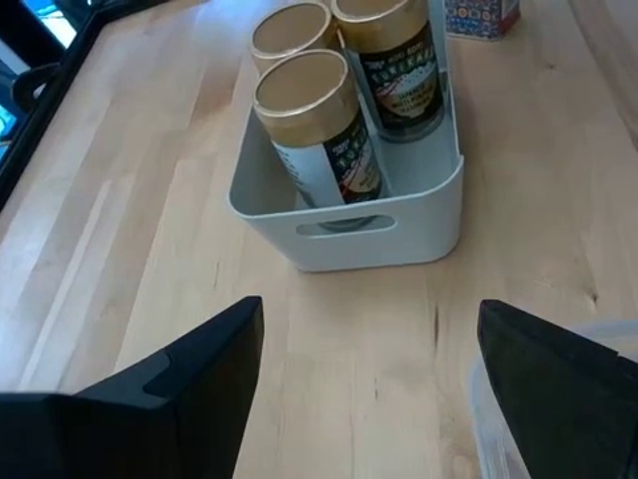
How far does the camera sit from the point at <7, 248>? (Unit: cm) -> 46.0 centimetres
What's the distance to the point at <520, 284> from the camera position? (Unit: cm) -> 25.8 centimetres
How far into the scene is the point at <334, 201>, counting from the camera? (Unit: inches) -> 11.4 inches
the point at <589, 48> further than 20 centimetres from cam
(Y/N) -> Y
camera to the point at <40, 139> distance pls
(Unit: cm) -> 56.6 centimetres
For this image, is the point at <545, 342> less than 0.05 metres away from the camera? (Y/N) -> N
